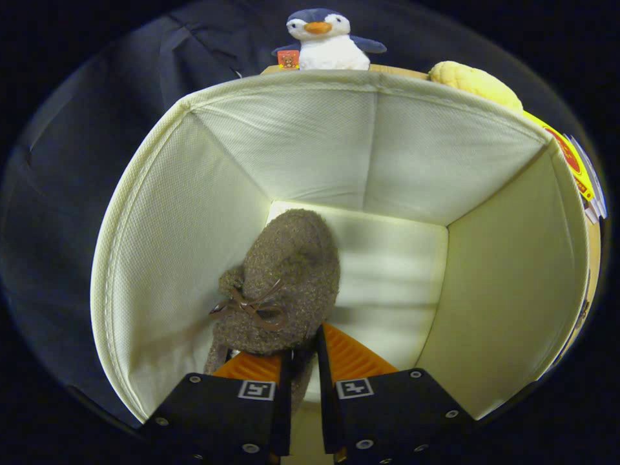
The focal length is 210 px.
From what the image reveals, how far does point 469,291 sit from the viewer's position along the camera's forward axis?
0.442 feet

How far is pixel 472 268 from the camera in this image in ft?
0.459

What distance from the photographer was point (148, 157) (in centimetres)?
7.2

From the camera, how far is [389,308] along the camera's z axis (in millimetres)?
191

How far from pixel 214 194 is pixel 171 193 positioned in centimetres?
3.7

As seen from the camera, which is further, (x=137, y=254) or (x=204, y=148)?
(x=204, y=148)

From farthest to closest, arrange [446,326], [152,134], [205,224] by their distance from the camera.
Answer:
[446,326], [205,224], [152,134]

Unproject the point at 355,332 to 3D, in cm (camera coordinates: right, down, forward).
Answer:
(4.8, 11.6, 19.1)

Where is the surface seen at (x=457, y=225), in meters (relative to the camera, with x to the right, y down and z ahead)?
(0.153, -0.011, 0.182)

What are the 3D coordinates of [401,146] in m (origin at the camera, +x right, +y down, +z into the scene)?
(0.050, -0.054, 0.100)

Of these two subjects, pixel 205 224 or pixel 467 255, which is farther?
pixel 467 255

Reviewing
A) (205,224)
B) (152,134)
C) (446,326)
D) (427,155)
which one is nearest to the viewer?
(152,134)

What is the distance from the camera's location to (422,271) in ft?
0.631

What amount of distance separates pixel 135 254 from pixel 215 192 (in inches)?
2.72

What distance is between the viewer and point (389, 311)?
190 mm

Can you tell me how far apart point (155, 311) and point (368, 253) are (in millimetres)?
187

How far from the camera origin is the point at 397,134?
0.299 ft

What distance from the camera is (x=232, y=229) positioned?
0.155 meters

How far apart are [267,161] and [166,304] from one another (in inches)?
4.84

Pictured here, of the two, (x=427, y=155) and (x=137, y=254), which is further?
(x=427, y=155)

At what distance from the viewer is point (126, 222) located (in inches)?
2.66

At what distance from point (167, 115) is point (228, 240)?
11.2 centimetres

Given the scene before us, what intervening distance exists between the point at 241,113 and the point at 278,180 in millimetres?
78
